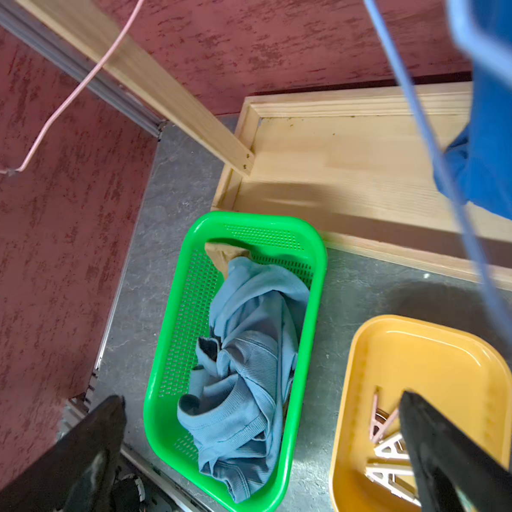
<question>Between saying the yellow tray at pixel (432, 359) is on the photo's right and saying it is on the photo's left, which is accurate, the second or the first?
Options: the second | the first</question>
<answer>the first</answer>
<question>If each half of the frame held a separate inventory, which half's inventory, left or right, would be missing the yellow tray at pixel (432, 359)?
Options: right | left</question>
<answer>left</answer>
